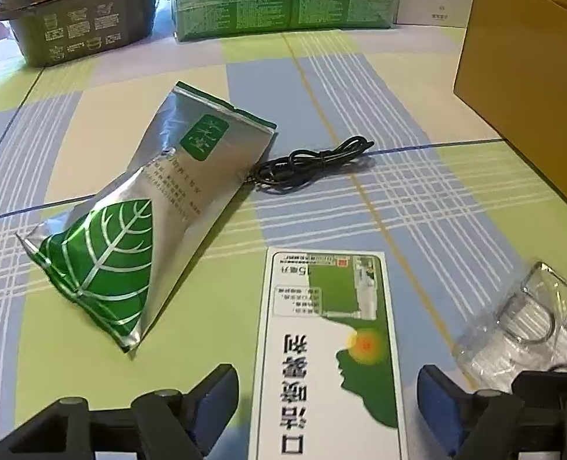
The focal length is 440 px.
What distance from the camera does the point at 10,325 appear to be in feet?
0.674

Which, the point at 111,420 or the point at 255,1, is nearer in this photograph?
the point at 111,420

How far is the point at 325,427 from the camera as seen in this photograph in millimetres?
117

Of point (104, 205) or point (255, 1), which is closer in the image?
point (104, 205)

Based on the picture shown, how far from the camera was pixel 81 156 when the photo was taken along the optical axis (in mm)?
312

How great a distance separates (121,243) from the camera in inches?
8.11

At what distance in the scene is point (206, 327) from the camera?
0.208 m

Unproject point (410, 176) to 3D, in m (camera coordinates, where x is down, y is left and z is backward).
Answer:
(-0.039, -0.088, -0.295)

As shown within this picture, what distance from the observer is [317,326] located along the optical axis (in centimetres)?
14.6

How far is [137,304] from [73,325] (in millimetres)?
42

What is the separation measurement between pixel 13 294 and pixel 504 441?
0.254 m

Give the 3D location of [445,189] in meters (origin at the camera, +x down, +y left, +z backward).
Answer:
(-0.029, -0.111, -0.285)

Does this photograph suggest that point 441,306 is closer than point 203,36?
Yes

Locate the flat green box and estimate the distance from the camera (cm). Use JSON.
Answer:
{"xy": [333, 362], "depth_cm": 13.5}

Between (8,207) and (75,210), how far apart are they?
0.363ft

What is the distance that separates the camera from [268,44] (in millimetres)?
456

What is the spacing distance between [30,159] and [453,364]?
1.111 feet

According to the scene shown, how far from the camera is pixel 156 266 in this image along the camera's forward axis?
0.699ft
